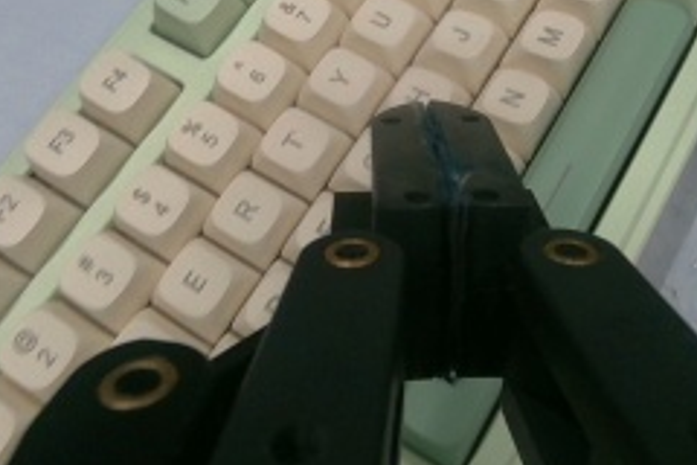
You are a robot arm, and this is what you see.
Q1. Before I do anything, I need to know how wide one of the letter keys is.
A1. 0.017 metres

